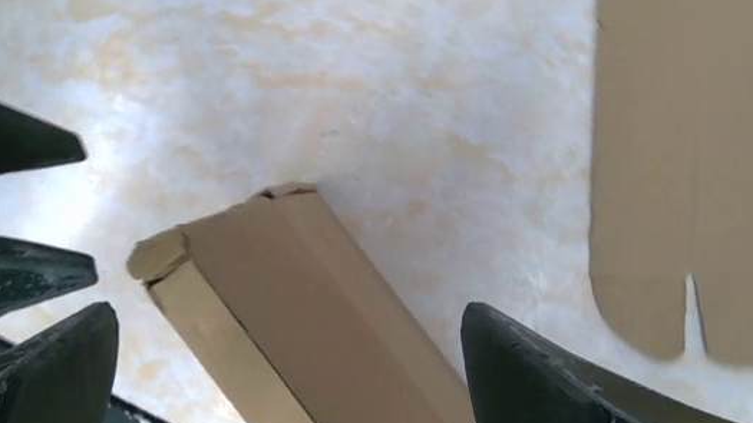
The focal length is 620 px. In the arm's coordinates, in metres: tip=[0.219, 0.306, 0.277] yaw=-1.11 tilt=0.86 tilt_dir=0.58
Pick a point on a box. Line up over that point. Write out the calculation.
Box: at (268, 349)
Going straight down, the gripper lands at: (347, 258)
Offset right in the image: about -0.018 m
Offset up in the image: about -0.023 m
Image right, in the arm's axes = (cos(yaw), sin(yaw)) = (cos(-1.11), sin(-1.11)) = (0.445, -0.896)
Image up, in the arm's axes = (-sin(yaw), cos(yaw)) = (0.896, 0.445)
Move = offset right * image right + offset up * image up = -0.018 * (0.445, -0.896) + (-0.023) * (0.896, 0.445) = (-0.029, 0.006) m
Goal = tip + move = (0.219, 0.306) + (-0.029, 0.006) = (0.190, 0.312) m
Distance to move = sqrt((-0.029)^2 + 0.006^2) = 0.030 m
Lined up before the move (within 0.02 m)? 0.030 >= 0.02, so no
